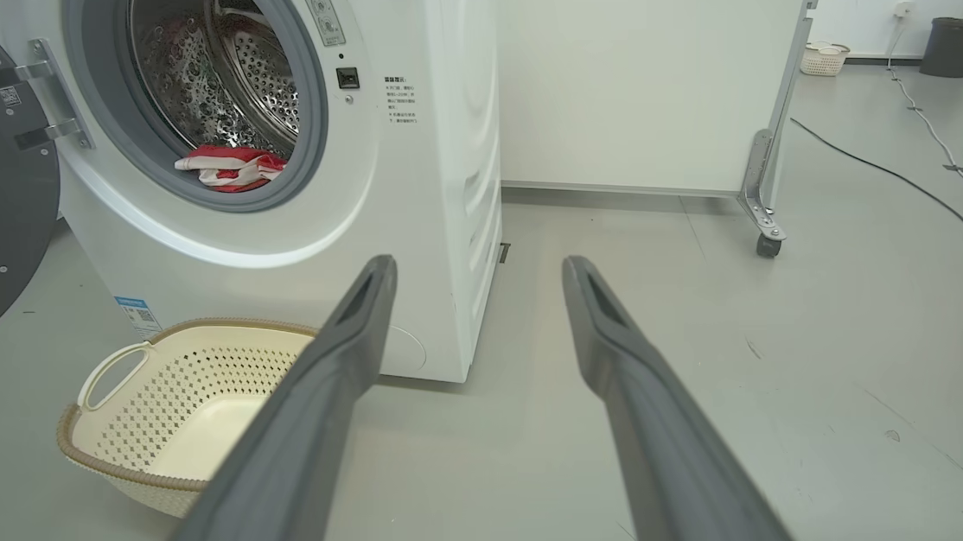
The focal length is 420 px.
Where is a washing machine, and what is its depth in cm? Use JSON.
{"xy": [145, 38], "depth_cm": 55.2}
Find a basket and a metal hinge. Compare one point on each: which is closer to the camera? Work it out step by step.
Basket: pixel (153, 435), depth ≈ 60.6 cm
Metal hinge: pixel (41, 71), depth ≈ 50.7 cm
Comparison: 50.7 < 60.6
Closer to the camera: metal hinge
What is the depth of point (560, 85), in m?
0.99
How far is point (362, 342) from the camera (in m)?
0.08
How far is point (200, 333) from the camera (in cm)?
64.1
